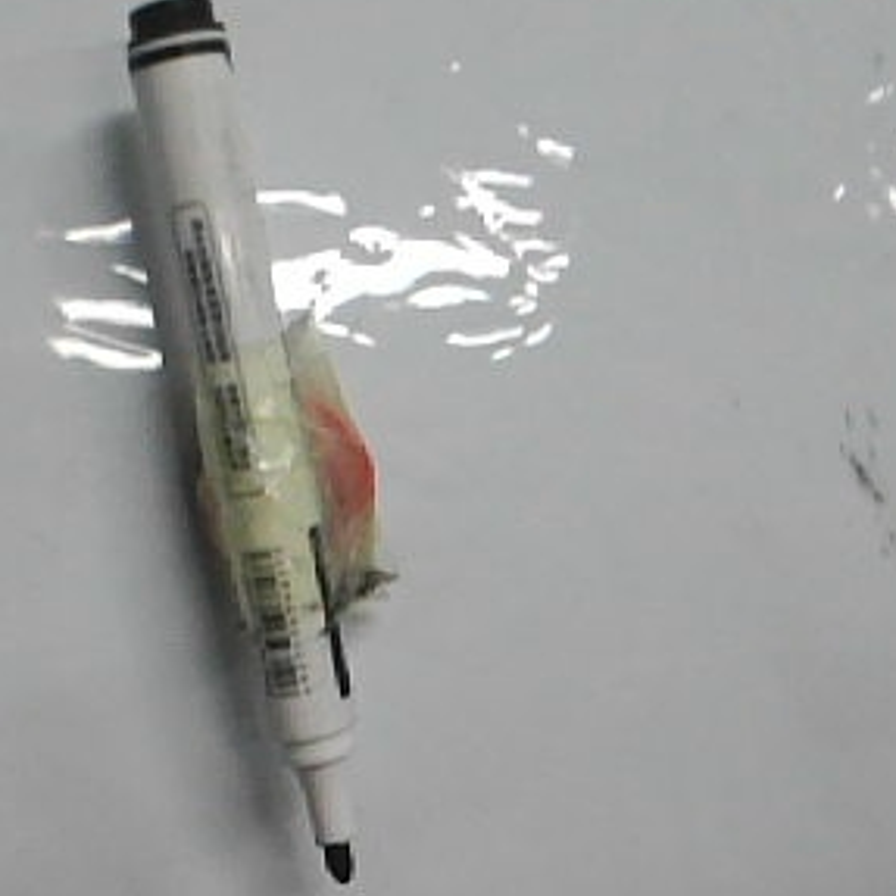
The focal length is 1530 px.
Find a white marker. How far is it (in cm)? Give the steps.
Position in the image: (210, 245)
Endpoints: (155, 4), (337, 878)
Span in the image = √((337 − 155)² + (878 − 4)²) = 893 px
Actual span ≈ 13.8 cm
Depth = focal length × actual span / span in the image = 1530 × 13.8 / 893 = 23.6 cm
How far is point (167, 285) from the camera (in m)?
0.253
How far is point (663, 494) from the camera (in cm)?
27.3
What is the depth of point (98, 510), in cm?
25.6
